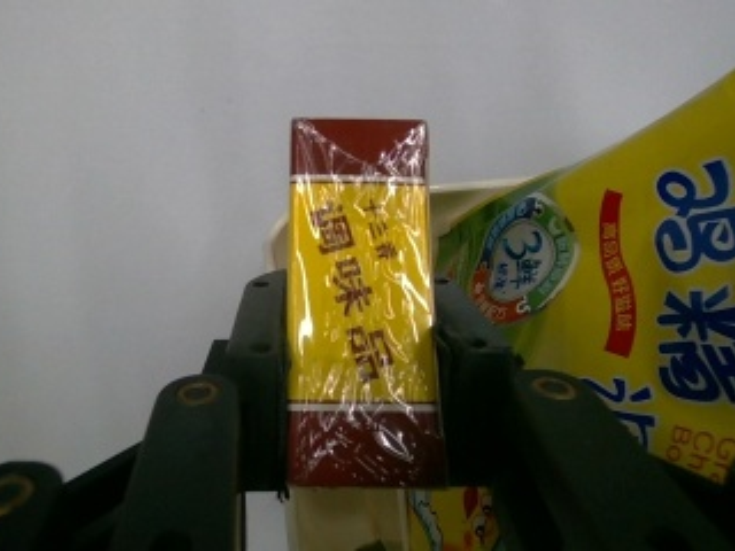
**Question:** Distance of the small yellow-and-brown box from the lens, in centimeters?
**Answer:** 8.7 centimeters

**Question:** Set the gripper width for the small yellow-and-brown box: how wide is it, in centimeters?
**Answer:** 2.5 centimeters

**Question:** I need the length of the small yellow-and-brown box. In centimeters, please.
**Answer:** 6.3 centimeters

**Question:** Now find how far the yellow pouch at (667, 311) is from the small yellow-and-brown box at (359, 299). In centimeters, please.
**Answer:** 5.3 centimeters

